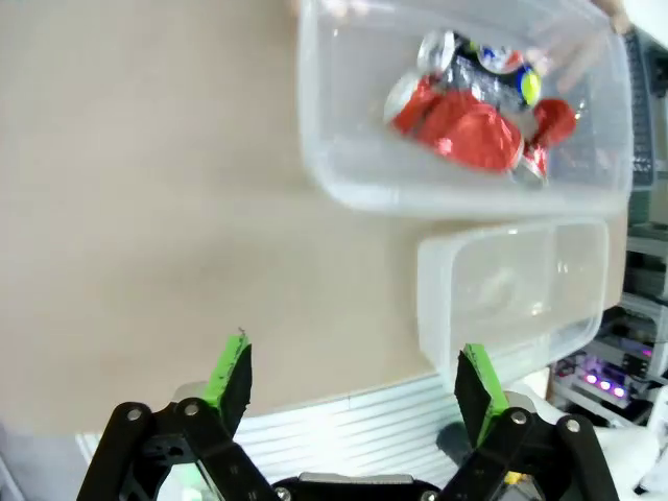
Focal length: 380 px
Verify: point x=538, y=260 has smaller depth from the camera than point x=61, y=216. Return JSON.
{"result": false}

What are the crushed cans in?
A clear plastic tub

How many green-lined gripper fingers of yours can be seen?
Two

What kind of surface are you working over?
A plain beige tabletop

